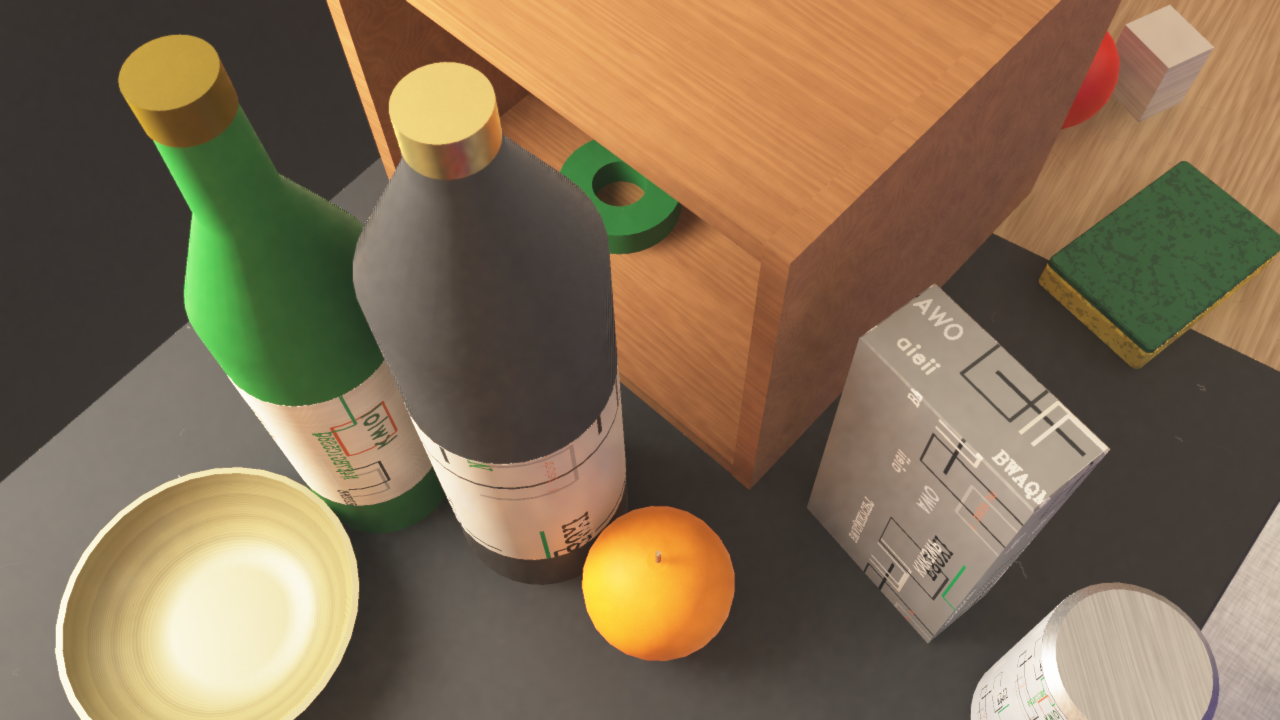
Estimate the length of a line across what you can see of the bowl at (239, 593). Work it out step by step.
True size ≈ 13.9 cm
Opposite edges: (64, 593), (358, 593)
Size in pixels = 358 − 64 = 294 px
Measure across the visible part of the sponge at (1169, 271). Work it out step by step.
True size ≈ 7.8 cm
Opposite edges: (1118, 207), (1205, 315)
Size in pixels = √((1205 − 1118)² + (315 − 207)²) = 139 px
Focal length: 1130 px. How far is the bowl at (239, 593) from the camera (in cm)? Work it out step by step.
Distance = focal length × true size ÷ size in pixels = 1130 × 13.9 ÷ 294 = 53.4 cm
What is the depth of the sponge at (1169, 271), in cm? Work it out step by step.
Distance = focal length × true size ÷ size in pixels = 1130 × 7.8 ÷ 139 = 63.4 cm
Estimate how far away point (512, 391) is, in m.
0.385
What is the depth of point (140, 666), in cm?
55.0
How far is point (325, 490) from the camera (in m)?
0.541
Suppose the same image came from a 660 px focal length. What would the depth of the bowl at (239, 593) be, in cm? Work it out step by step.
Distance = focal length × true size ÷ size in pixels = 660 × 13.9 ÷ 294 = 31.2 cm
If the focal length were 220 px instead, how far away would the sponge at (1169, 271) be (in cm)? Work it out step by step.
Distance = focal length × true size ÷ size in pixels = 220 × 7.8 ÷ 139 = 12.3 cm
